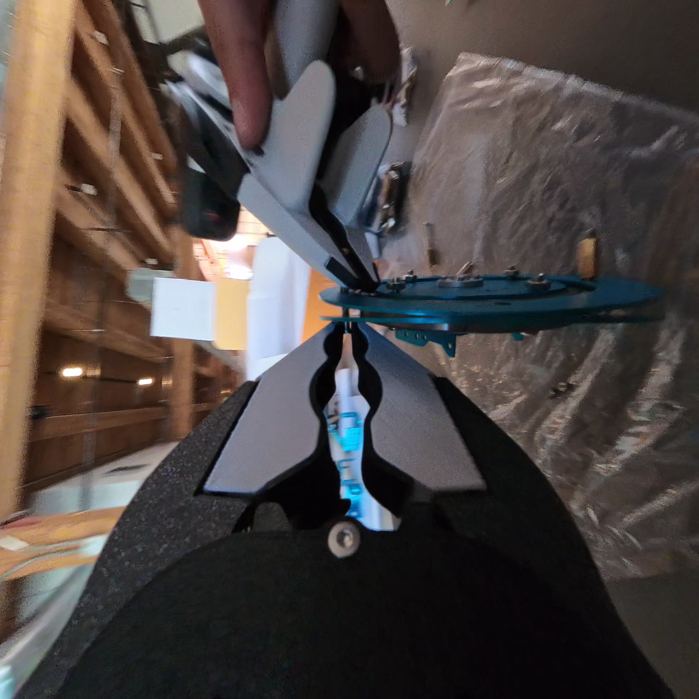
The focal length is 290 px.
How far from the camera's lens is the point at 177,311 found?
1238mm

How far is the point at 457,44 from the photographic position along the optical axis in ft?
0.72

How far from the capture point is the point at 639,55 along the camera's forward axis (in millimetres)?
113

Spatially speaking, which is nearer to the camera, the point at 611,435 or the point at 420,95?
the point at 611,435

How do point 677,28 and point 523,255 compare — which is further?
point 523,255

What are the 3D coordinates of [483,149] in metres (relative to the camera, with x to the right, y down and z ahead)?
(0.089, -0.133, 0.195)

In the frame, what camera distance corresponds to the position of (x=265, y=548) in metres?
0.05

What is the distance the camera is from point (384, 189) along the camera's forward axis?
317 mm

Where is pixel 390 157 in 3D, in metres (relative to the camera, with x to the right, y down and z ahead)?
(0.048, -0.225, 0.344)

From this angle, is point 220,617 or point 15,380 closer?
point 220,617

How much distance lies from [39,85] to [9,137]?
582 millimetres

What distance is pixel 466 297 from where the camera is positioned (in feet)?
0.31

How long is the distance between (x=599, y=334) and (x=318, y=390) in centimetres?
12.6

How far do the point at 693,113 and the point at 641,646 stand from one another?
0.20 m

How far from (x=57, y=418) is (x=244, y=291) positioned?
3.34m

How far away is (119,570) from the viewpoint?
5.1 centimetres

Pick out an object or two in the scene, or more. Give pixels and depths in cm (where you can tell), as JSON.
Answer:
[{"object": "white box", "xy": [181, 308], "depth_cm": 124.9}, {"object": "blue disc assembly", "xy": [492, 303]}, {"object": "crinkled clear plastic sheet", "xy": [548, 170]}, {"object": "thin metal pin", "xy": [347, 321], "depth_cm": 11.6}]

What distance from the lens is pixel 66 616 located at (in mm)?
2353
